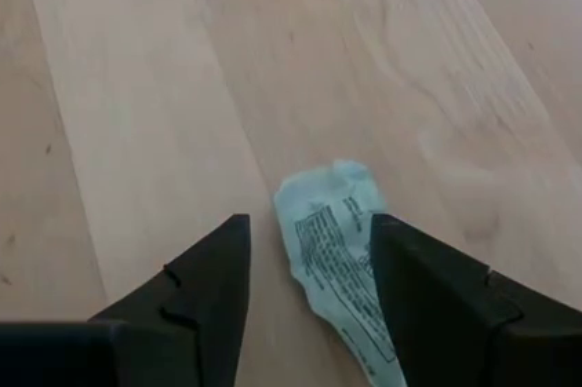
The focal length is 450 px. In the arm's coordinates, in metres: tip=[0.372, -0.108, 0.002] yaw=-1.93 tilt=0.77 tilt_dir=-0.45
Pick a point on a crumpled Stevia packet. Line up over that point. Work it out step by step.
Crumpled Stevia packet: pixel (335, 266)
Going straight down, the gripper lands at: (304, 237)
Error right in the picture ≈ 0.008 m
Error up in the picture ≈ -0.007 m
Picture right, in the arm's axes = (cos(yaw), sin(yaw)) = (cos(-1.93), sin(-1.93)) = (-0.352, -0.936)
Picture up, in the arm's axes = (-sin(yaw), cos(yaw)) = (0.936, -0.352)
Move = error right × picture right + error up × picture up = 0.008 × (-0.352, -0.936) + (-0.007) × (0.936, -0.352) = (-0.009, -0.005) m
Target = tip + move = (0.372, -0.108) + (-0.009, -0.005) = (0.363, -0.113) m
Distance to move = √((-0.009)² + (-0.005)²) = 0.010 m
Already lined up (within 0.02 m)? 0.010 < 0.02, so yes
